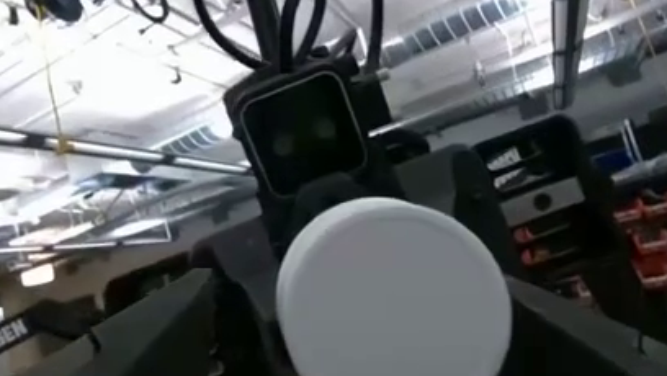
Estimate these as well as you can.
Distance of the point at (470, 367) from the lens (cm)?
It's roughly 8 centimeters from the lens.

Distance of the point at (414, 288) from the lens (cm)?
It's roughly 9 centimeters from the lens.

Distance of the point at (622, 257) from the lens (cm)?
It's roughly 20 centimeters from the lens.

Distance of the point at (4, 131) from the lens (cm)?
It's roughly 384 centimeters from the lens.

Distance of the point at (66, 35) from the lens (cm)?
It's roughly 317 centimeters from the lens.

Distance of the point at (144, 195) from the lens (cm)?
It's roughly 544 centimeters from the lens.

